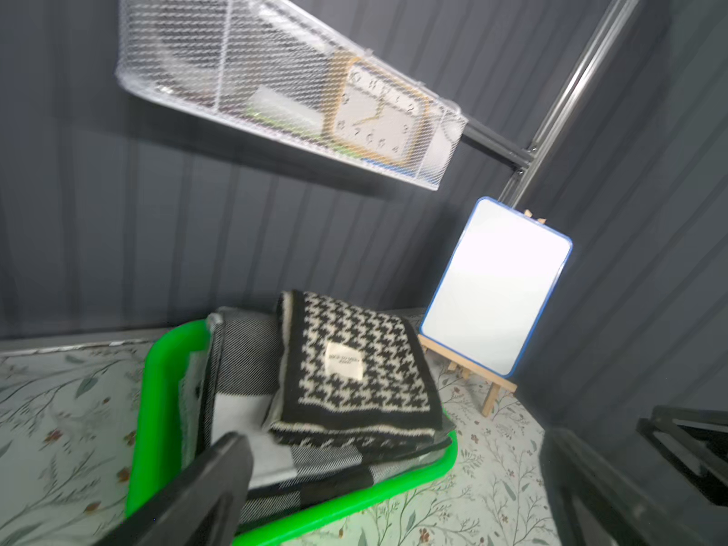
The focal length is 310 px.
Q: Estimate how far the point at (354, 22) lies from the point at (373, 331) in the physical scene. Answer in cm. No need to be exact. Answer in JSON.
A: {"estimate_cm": 40}
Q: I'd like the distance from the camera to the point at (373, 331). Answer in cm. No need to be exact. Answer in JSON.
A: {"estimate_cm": 43}
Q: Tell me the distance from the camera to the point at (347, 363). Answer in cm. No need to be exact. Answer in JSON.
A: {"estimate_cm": 38}
